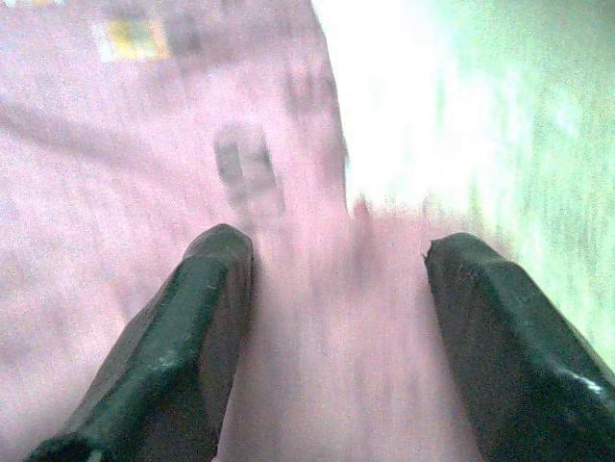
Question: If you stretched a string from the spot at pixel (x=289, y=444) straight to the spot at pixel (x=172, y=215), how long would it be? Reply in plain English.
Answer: Estimated: 7.4 cm.

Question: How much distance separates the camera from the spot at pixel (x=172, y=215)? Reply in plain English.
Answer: 12.5 cm from the camera.

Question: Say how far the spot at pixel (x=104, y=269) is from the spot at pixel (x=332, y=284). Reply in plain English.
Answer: Around 6.1 cm.

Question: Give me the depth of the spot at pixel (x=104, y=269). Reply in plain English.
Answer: 10.5 cm from the camera.

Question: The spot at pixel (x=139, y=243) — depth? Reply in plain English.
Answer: It's 11.5 cm away.

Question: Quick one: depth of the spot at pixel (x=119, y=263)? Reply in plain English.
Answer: 10.7 cm.

